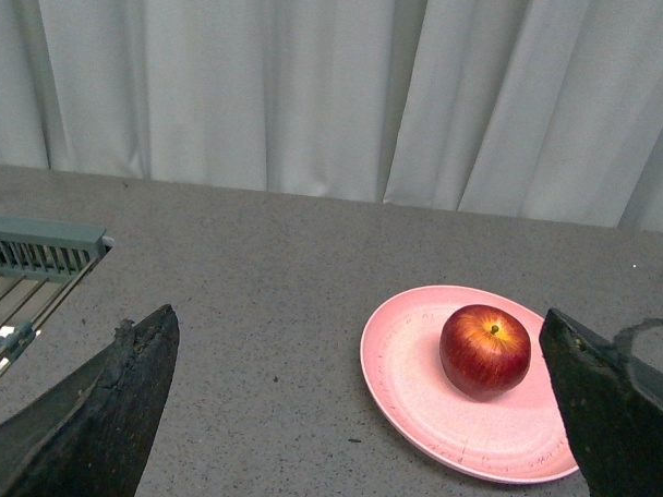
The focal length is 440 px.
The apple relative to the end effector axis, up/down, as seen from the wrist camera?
down by 20.1 centimeters
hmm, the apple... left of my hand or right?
right
